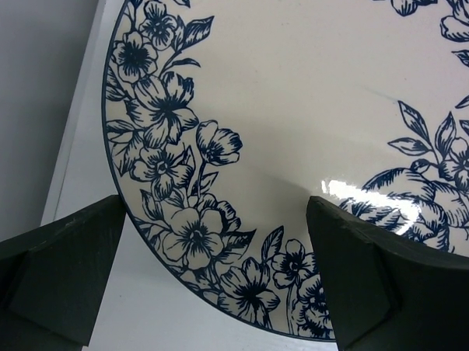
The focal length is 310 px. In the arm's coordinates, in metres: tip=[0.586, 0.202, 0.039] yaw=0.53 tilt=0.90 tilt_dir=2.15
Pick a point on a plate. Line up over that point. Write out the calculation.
Plate: at (259, 95)
Spot straight below the gripper: (215, 200)
Error right in the image ≈ 0.023 m
Error up in the image ≈ 0.054 m
Image right, in the arm's axes = (cos(yaw), sin(yaw)) = (cos(0.53), sin(0.53)) = (0.863, 0.506)
Image up, in the arm's axes = (-sin(yaw), cos(yaw)) = (-0.506, 0.863)
Move = error right × image right + error up × image up = 0.023 × (0.863, 0.506) + 0.054 × (-0.506, 0.863) = (-0.007, 0.058) m
New position = tip + move = (0.586, 0.202) + (-0.007, 0.058) = (0.579, 0.260) m
Distance to move = √((-0.007)² + 0.058²) = 0.058 m
Lined up before the move (within 0.02 m)? 0.058 ≥ 0.02, so no
